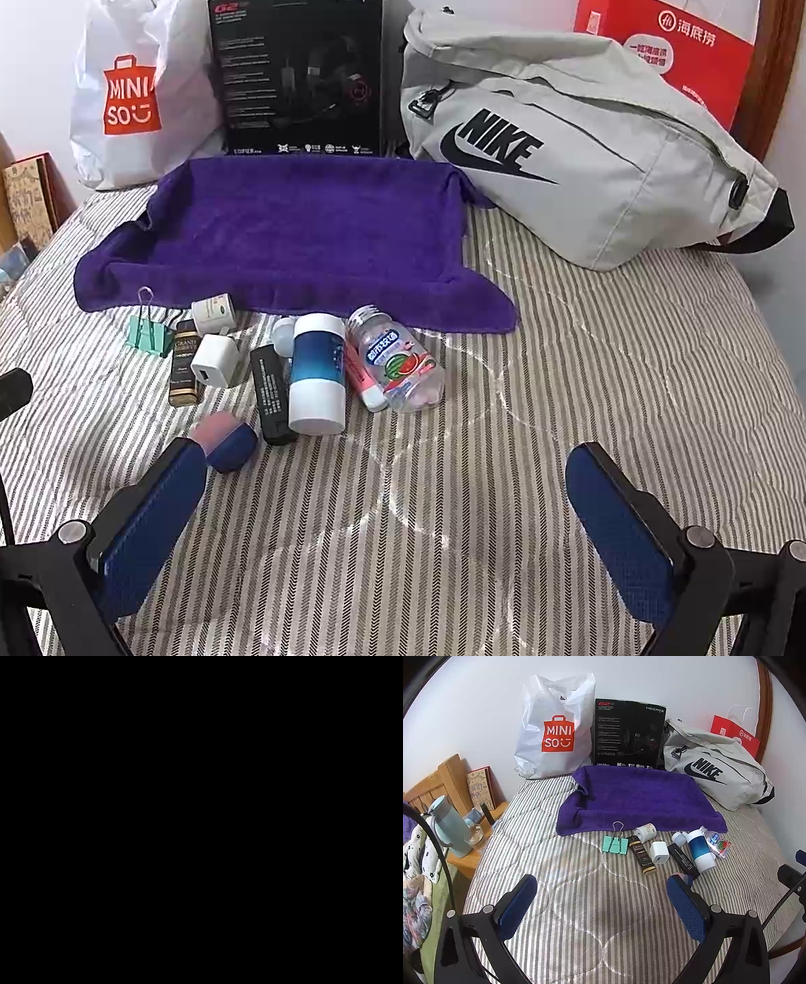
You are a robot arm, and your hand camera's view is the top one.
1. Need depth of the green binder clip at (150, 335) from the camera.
The green binder clip at (150, 335) sits about 29.8 centimeters away.
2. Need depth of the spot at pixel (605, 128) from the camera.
The spot at pixel (605, 128) sits about 30.9 centimeters away.
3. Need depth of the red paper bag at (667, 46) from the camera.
The red paper bag at (667, 46) sits about 34.0 centimeters away.
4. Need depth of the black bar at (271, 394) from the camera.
The black bar at (271, 394) sits about 27.4 centimeters away.
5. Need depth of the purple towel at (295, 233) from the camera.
The purple towel at (295, 233) sits about 40.1 centimeters away.
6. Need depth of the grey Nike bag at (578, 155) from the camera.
The grey Nike bag at (578, 155) sits about 32.7 centimeters away.
